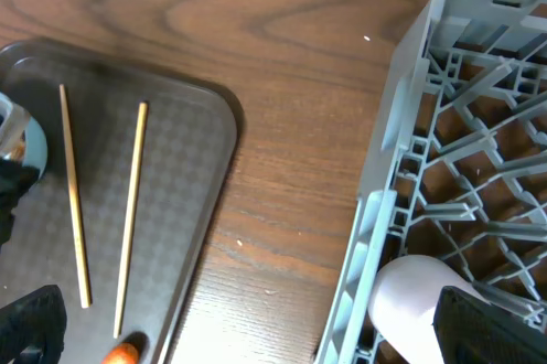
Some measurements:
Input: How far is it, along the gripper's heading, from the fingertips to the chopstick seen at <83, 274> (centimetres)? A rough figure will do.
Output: 23 cm
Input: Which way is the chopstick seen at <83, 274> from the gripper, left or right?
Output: left
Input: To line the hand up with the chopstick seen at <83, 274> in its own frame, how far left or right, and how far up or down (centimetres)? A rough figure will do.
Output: left: 18 cm and down: 17 cm
